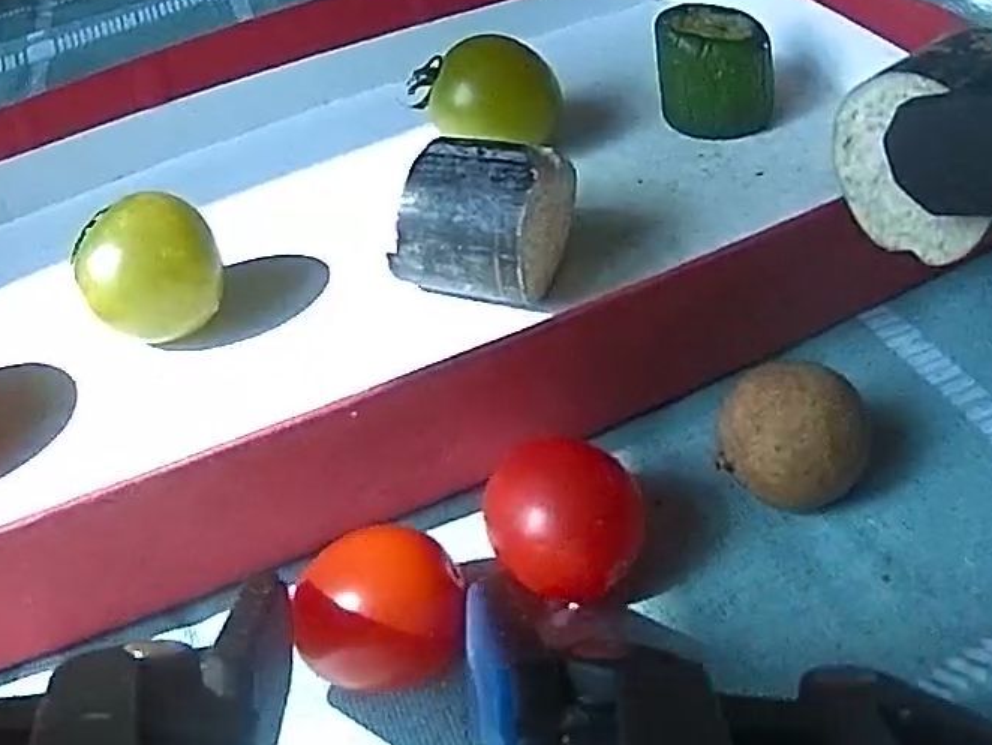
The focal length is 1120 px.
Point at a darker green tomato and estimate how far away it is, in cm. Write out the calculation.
Position in the image: (495, 87)
Edges: (430, 80), (561, 94)
Size in the image = √((561 − 430)² + (94 − 80)²) = 132 px
Actual size ≈ 3.5 cm
Depth = focal length × actual size / size in the image = 1120 × 3.5 / 132 = 29.7 cm
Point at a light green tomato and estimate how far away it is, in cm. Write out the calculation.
Position in the image: (147, 267)
Edges: (126, 196), (170, 344)
Size in the image = √((170 − 126)² + (344 − 196)²) = 154 px
Actual size ≈ 3.5 cm
Depth = focal length × actual size / size in the image = 1120 × 3.5 / 154 = 25.5 cm
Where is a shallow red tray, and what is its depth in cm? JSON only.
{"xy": [177, 534], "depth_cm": 18.1}
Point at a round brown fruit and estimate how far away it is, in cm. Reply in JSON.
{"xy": [794, 432], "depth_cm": 17.6}
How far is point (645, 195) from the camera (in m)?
0.28
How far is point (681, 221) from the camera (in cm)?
26.6
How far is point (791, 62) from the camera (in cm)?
32.2
